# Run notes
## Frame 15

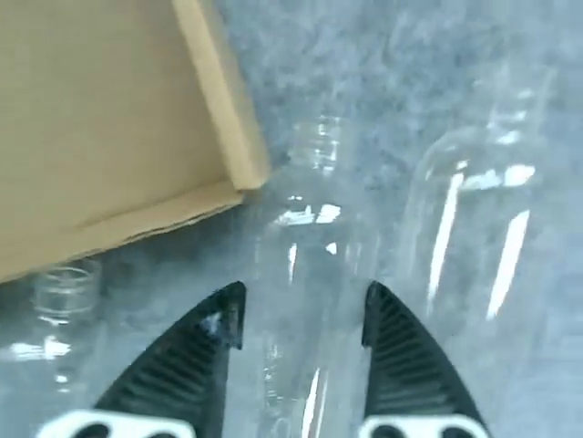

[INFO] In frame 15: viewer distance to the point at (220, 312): 11.0 centimetres
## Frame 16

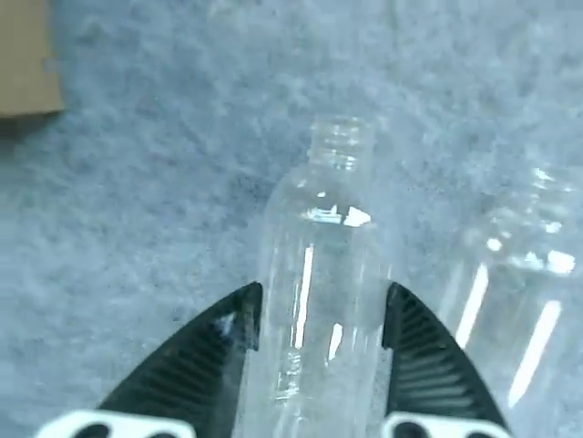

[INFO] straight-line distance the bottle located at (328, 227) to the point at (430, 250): 4.0 centimetres
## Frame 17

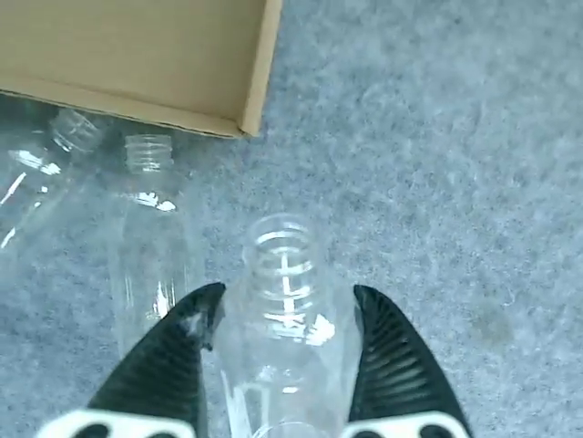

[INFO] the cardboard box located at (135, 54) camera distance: 18.1 centimetres
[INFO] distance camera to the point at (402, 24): 18.4 centimetres
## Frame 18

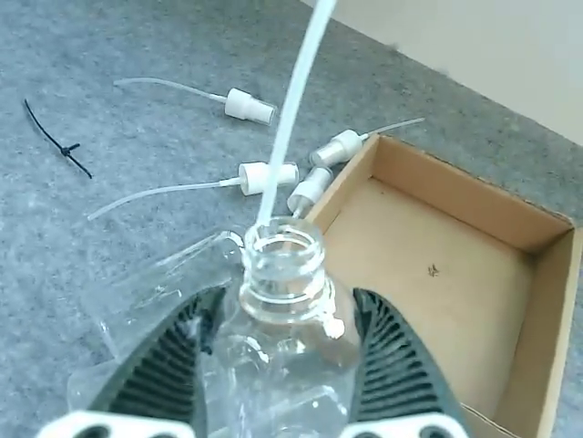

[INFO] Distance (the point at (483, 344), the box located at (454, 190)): 11.0 centimetres
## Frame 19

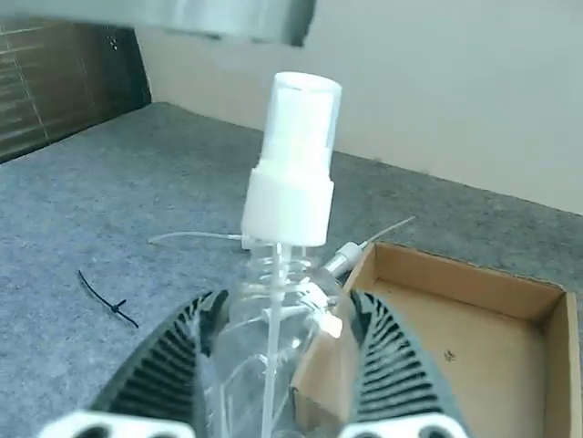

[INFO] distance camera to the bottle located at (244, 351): 10.5 centimetres
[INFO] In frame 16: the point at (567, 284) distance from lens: 15.4 centimetres
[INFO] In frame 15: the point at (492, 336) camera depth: 15.3 centimetres
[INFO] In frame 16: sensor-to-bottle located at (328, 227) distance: 13.6 centimetres
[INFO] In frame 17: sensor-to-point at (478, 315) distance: 22.8 centimetres
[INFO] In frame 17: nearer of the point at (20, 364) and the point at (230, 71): The point at (230, 71)
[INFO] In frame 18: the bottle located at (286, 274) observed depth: 10.4 centimetres
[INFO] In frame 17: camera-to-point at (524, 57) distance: 19.1 centimetres
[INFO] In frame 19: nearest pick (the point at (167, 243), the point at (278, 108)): The point at (278, 108)
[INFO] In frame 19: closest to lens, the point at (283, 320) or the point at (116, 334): The point at (283, 320)
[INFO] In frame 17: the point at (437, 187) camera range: 20.6 centimetres
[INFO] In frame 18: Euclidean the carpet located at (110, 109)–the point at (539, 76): 39.3 centimetres
